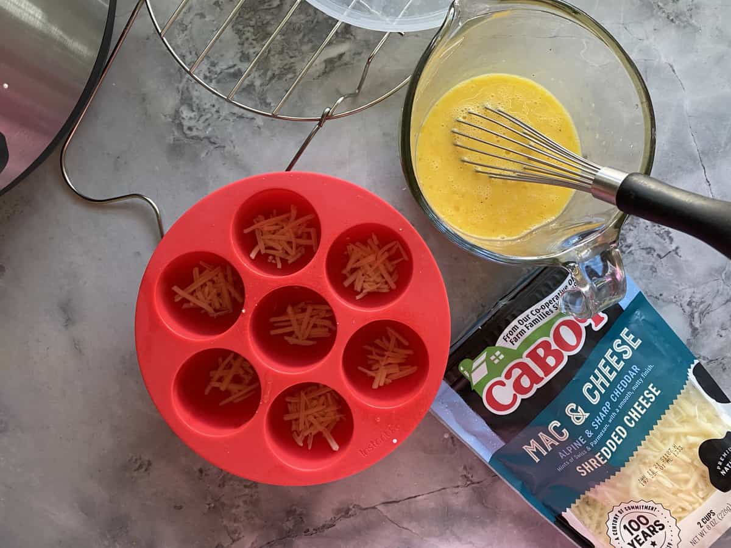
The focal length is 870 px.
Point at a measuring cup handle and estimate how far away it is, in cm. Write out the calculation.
Location: (595, 284)
Opposite edges: (571, 314), (619, 253)
Apparent span = √((619 - 571)² + (314 - 253)²) = 78 px
Actual span ≈ 4.6 cm
Depth = focal length · actual span / apparent span = 870 · 4.6 / 78 = 51.3 cm
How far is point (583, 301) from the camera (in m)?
0.52
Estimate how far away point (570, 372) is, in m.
0.59
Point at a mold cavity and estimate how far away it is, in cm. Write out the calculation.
Location: (194, 312)
Opposite edges: (161, 275), (238, 315)
Apparent span = √((238 - 161)² + (315 - 275)²) = 87 px
Actual span ≈ 5.7 cm
Depth = focal length · actual span / apparent span = 870 · 5.7 / 87 = 57.0 cm
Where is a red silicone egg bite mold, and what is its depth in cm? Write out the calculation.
Location: (275, 358)
Opposite edges: (137, 313), (446, 350)
Apparent span = √((446 - 137)² + (350 - 313)²) = 311 px
Actual span ≈ 19.5 cm
Depth = focal length · actual span / apparent span = 870 · 19.5 / 311 = 54.5 cm
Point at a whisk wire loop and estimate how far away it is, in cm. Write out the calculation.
Location: (527, 149)
Opposite edges: (453, 128), (593, 181)
Apparent span = √((593 - 453)² + (181 - 128)²) = 150 px
Actual span ≈ 9.4 cm
Depth = focal length · actual span / apparent span = 870 · 9.4 / 150 = 54.5 cm
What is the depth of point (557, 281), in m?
0.60
